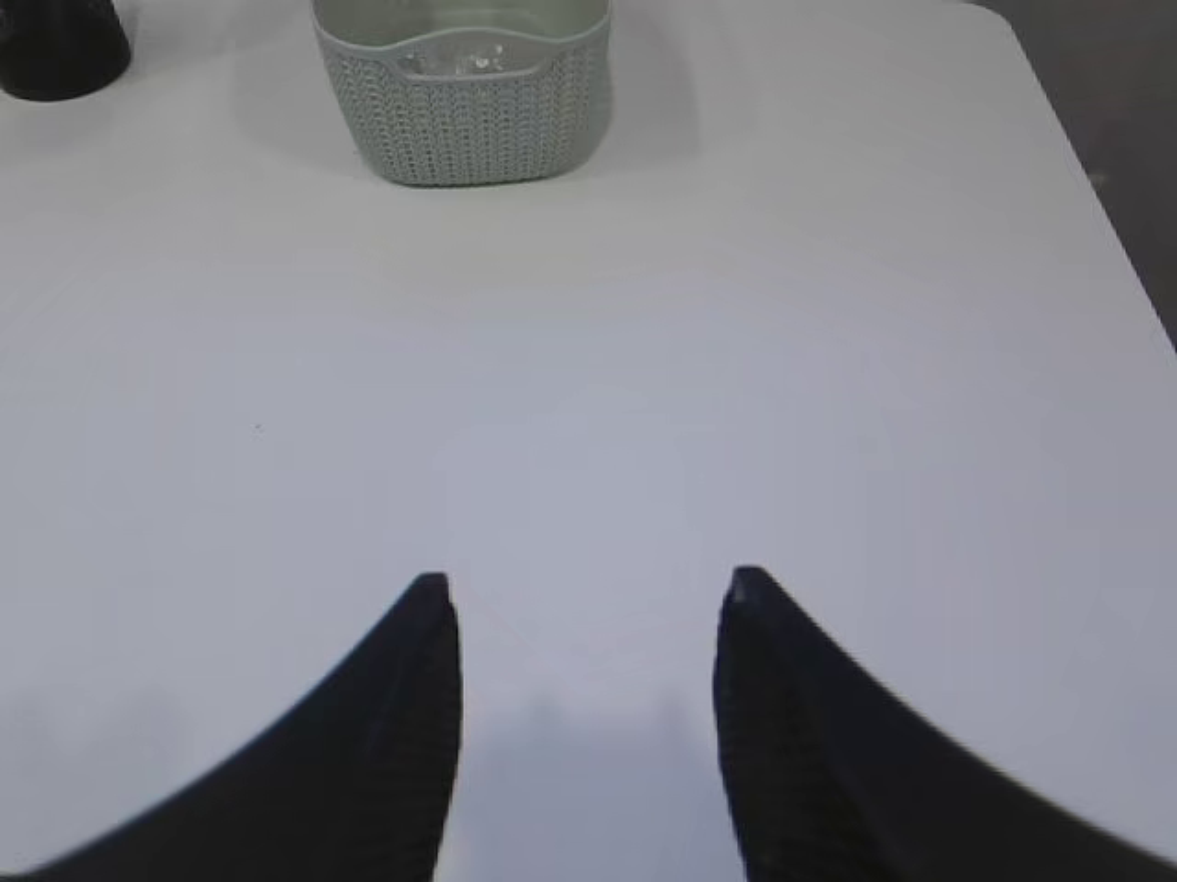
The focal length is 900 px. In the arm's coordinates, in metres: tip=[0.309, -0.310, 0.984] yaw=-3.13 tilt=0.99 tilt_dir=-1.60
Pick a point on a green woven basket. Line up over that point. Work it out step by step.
Green woven basket: pixel (460, 92)
Where the gripper would land: (539, 827)
Gap right in the image ≈ -0.042 m
Gap up in the image ≈ 0.326 m
Image right, in the arm's axes = (cos(yaw), sin(yaw)) = (cos(-3.13), sin(-3.13)) = (-1.000, -0.012)
Image up, in the arm's axes = (-sin(yaw), cos(yaw)) = (0.012, -1.000)
Move = gap right × image right + gap up × image up = -0.042 × (-1.000, -0.012) + 0.326 × (0.012, -1.000) = (0.046, -0.325) m
Target = tip + move = (0.309, -0.310) + (0.046, -0.325) = (0.355, -0.635) m
Length of the move = √(0.046² + (-0.325)²) = 0.328 m
Lined up to begin with (within 0.02 m)? 0.328 ≥ 0.02, so no
